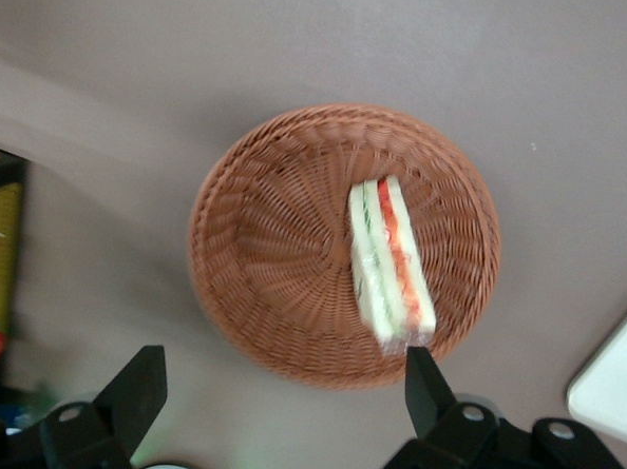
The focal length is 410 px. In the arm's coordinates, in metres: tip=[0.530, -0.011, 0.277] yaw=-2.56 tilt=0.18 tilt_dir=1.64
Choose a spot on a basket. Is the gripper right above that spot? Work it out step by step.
Basket: at (243, 269)
Going straight down, the gripper lands at: (328, 191)
Error right in the image: about -0.094 m
Error up in the image: about -0.090 m
Image right, in the arm's axes = (cos(yaw), sin(yaw)) = (cos(-2.56), sin(-2.56)) = (-0.836, -0.549)
Image up, in the arm's axes = (-sin(yaw), cos(yaw)) = (0.549, -0.836)
Move = error right * image right + error up * image up = -0.094 * (-0.836, -0.549) + (-0.090) * (0.549, -0.836) = (0.029, 0.127) m
Goal = tip + move = (0.530, -0.011) + (0.029, 0.127) = (0.559, 0.116) m
Length of the move = sqrt(0.029^2 + 0.127^2) = 0.130 m
Lined up (within 0.02 m)? 0.130 >= 0.02, so no
